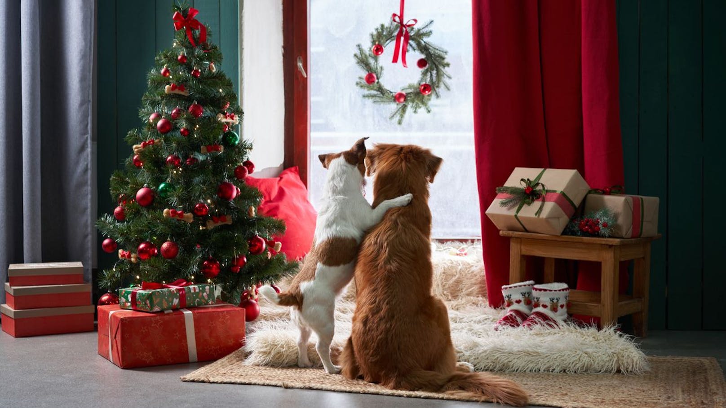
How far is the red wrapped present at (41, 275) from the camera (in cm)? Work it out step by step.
Edges: (7, 275), (84, 272)
True size ≈ 34.2 cm
Size in pixels = √((84 - 7)² + (275 - 272)²) = 77 px
Focal length ≈ 710 px
Distance = focal length × true size / size in pixels = 710 × 34.2 / 77 = 315.4 cm
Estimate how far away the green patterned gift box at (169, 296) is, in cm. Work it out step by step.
Edges: (118, 300), (219, 295)
True size ≈ 37.0 cm
Size in pixels = √((219 - 118)² + (300 - 295)²) = 101 px
Distance = focal length × true size / size in pixels = 710 × 37.0 / 101 = 260.1 cm
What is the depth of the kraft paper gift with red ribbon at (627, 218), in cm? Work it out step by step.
Edges: (583, 212), (658, 216)
True size ≈ 31.5 cm
Size in pixels = √((658 - 583)² + (216 - 212)²) = 75 px
Distance = focal length × true size / size in pixels = 710 × 31.5 / 75 = 298.2 cm
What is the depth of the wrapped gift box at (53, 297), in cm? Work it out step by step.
Edges: (5, 295), (91, 296)
True size ≈ 38.5 cm
Size in pixels = √((91 - 5)² + (296 - 295)²) = 86 px
Distance = focal length × true size / size in pixels = 710 × 38.5 / 86 = 317.8 cm
